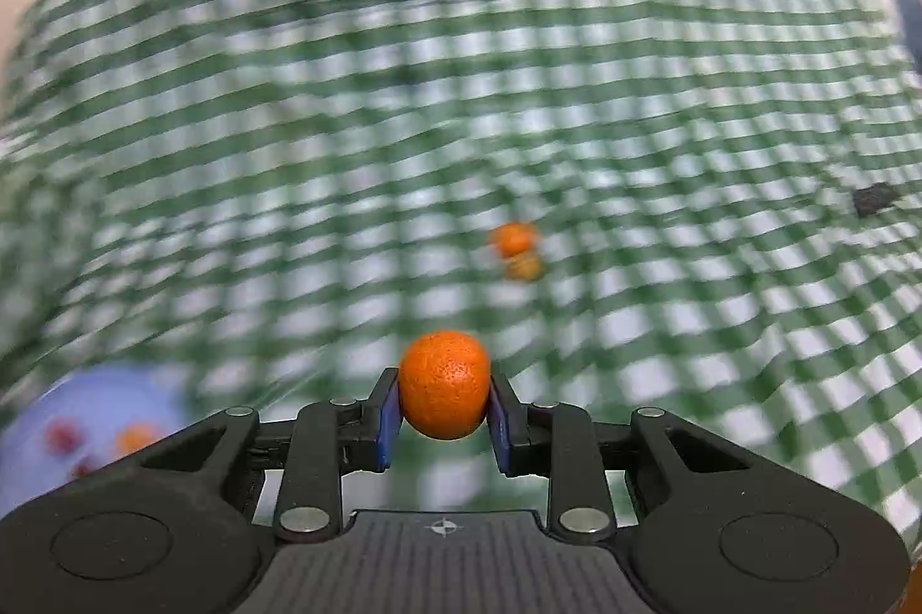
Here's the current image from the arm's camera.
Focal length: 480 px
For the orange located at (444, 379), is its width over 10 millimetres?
Yes.
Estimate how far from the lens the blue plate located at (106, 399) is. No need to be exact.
Depth: 31 centimetres.
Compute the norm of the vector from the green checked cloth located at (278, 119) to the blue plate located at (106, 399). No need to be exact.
It comes to 40 centimetres.
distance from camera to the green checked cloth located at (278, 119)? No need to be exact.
57 centimetres.
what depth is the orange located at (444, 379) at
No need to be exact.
Close to 13 centimetres.
